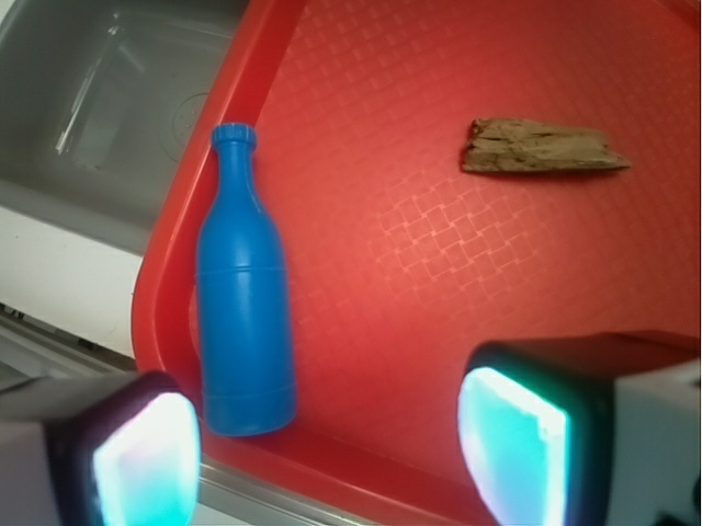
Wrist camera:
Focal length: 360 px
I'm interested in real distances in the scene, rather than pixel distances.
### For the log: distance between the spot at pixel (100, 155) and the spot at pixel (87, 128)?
19mm

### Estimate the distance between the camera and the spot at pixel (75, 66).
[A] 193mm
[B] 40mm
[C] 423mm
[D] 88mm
[A]

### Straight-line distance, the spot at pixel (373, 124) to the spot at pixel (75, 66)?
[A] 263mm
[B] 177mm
[B]

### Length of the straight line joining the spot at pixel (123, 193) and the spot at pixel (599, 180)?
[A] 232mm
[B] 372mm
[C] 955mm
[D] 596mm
[A]

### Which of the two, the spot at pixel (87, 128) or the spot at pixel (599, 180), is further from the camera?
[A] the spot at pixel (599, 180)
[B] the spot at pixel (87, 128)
[B]

